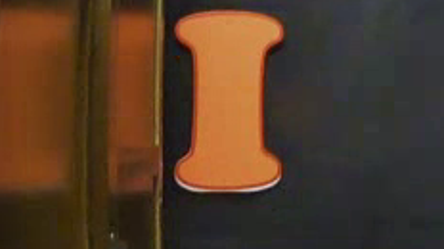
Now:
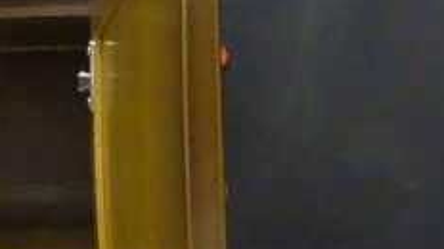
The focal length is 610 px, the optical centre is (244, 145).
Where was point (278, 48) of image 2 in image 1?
[339, 28]
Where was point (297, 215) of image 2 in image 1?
[356, 203]
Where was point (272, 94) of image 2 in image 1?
[334, 76]
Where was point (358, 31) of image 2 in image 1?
[427, 11]
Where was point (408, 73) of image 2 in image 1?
out of view
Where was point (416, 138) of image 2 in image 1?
out of view
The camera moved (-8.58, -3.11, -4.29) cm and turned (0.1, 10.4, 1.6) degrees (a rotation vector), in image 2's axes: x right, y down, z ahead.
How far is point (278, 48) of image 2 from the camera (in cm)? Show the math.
Same point in image 1: (339, 28)
Lens distortion: too large to triangulate
Depth by eye ≈ 105.5 cm
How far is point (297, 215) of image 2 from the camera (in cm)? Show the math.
Same point in image 1: (356, 203)
Lens distortion: too large to triangulate
Depth by eye ≈ 104.8 cm
